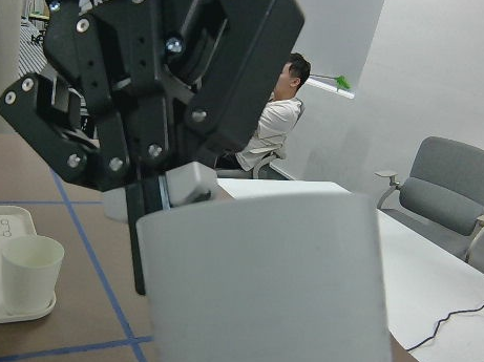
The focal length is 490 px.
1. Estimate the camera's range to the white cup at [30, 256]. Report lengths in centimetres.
63.7 centimetres
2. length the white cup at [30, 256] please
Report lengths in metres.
0.099 metres
